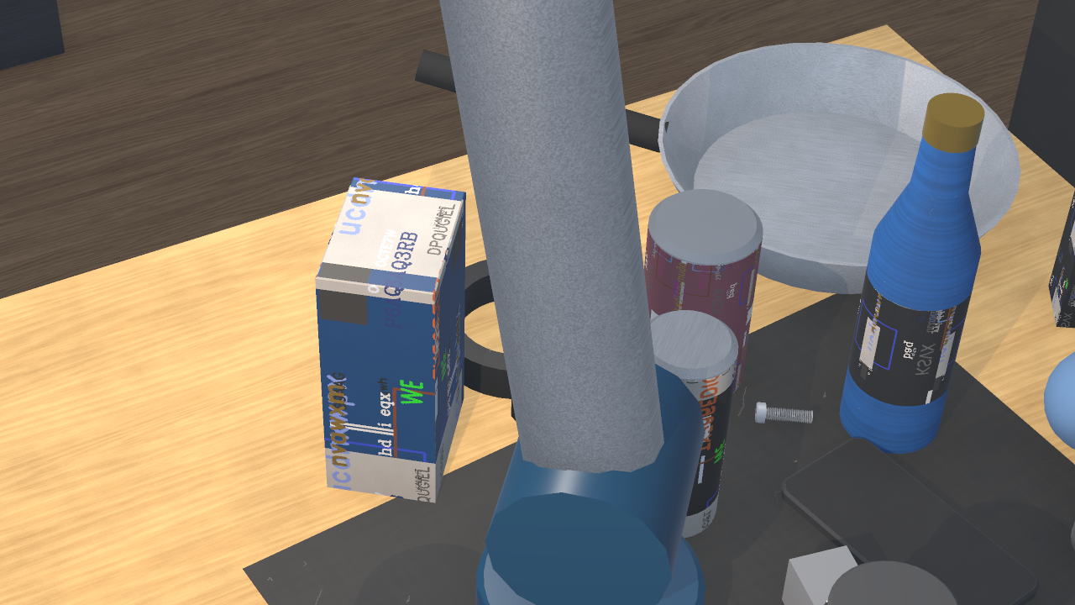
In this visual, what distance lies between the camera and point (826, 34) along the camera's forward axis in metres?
2.75

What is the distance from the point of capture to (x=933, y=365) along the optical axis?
1.13m

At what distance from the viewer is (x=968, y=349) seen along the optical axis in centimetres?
124.7

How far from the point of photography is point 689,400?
3.332ft

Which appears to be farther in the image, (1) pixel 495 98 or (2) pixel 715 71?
(2) pixel 715 71

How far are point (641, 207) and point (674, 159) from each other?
0.131 ft

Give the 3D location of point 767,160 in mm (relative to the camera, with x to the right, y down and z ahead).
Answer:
(159, -98, 1374)

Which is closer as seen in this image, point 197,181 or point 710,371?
point 710,371

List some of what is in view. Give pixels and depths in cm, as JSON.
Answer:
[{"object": "bottle", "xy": [917, 289], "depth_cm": 109.0}, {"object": "box", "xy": [392, 338], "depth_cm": 105.3}]

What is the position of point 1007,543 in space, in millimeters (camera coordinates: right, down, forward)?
(267, 137, 1128)

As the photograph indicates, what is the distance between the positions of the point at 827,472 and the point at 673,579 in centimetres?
14.5

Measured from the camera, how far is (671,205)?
1.15m

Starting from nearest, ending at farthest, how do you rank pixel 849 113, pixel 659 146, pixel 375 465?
1. pixel 375 465
2. pixel 659 146
3. pixel 849 113

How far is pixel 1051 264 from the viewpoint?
4.297ft

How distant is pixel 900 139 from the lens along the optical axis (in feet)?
4.58

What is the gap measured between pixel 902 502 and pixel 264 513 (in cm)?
36.4

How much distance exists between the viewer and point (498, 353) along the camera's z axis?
1196mm

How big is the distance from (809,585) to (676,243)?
8.13 inches
